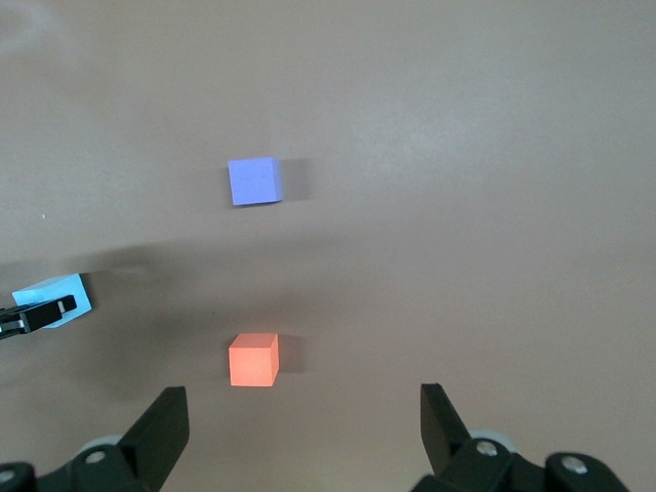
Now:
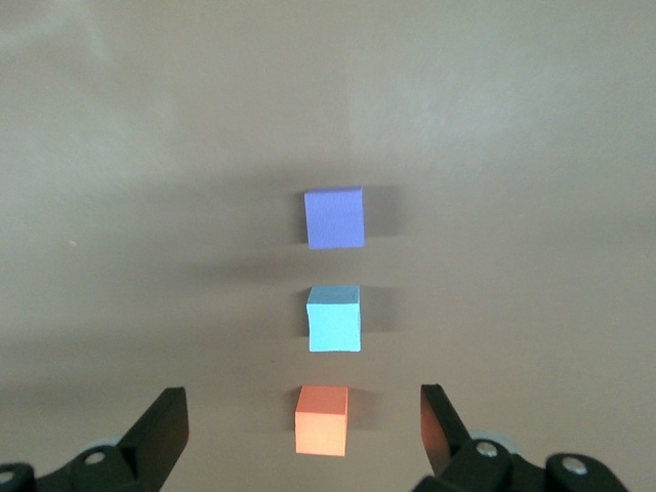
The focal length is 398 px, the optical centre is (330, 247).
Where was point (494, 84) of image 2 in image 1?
[373, 78]
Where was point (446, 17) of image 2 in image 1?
[333, 30]
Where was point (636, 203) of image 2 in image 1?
[489, 166]
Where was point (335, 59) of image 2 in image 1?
[252, 62]
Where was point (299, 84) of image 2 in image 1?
[226, 81]
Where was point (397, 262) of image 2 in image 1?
[310, 221]
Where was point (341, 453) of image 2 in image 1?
[270, 383]
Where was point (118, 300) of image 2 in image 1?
[81, 265]
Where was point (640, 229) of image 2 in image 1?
[495, 186]
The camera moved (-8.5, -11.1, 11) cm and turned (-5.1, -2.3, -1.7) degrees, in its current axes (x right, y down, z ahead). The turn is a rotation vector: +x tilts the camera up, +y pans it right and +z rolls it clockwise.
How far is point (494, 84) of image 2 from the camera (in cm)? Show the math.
Match in image 1: (373, 78)
Lens distortion: small
With the camera's turn undone = (373, 78) rotated by (5.1, 2.3, 1.7) degrees = (397, 35)
Parallax in x = 397 - 494 = -97 px
Pixels from centre = 397 - 330 = 67 px
Depth = (focal length · move right - pixels from centre · move ahead) / parallax = (398 · (-8.5) - 67 · 11) / (-97) = (-3383 - 737) / (-97) = -4120 / (-97) = 42.5 cm
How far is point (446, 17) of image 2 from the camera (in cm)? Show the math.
Match in image 1: (333, 30)
Lens distortion: small
With the camera's turn undone = (333, 30) rotated by (5.1, 2.3, 1.7) degrees = (357, -18)
Parallax in x = 357 - 446 = -89 px
Pixels from centre = 357 - 330 = 27 px
Depth = (focal length · move right - pixels from centre · move ahead) / parallax = (398 · (-8.5) - 27 · 11) / (-89) = (-3383 - 297) / (-89) = -3680 / (-89) = 41.3 cm
